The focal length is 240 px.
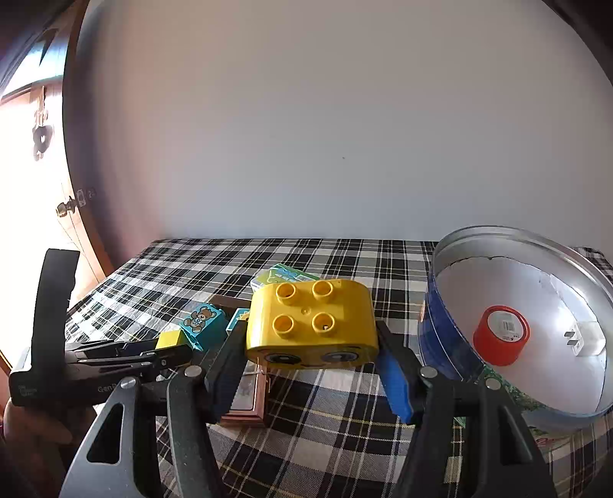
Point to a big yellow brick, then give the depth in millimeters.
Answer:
(313,320), 88 millimeters

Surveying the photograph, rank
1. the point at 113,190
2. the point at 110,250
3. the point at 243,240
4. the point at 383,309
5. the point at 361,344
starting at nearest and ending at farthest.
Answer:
the point at 361,344 → the point at 383,309 → the point at 243,240 → the point at 113,190 → the point at 110,250

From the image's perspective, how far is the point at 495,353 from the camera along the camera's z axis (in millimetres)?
140

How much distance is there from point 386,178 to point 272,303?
0.31 metres

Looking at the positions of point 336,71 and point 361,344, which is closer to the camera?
point 361,344

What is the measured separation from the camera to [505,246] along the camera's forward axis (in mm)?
236

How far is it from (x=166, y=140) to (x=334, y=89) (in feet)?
1.25

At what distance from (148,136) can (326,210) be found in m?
0.47

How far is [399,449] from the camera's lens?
11.4cm

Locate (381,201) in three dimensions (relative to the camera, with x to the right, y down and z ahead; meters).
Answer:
(0.115, -0.099, 0.353)

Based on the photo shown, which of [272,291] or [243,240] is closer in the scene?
[272,291]

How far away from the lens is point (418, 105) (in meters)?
0.26

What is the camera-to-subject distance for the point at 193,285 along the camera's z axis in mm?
330

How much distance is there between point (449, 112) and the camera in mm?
245

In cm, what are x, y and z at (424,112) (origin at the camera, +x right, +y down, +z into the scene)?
(16.9, -22.0, 26.0)

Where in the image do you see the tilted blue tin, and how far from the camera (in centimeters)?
[446, 341], 12.9 centimeters

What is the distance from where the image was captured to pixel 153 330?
0.811ft

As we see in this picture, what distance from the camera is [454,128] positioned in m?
0.26

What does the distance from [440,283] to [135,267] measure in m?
0.57
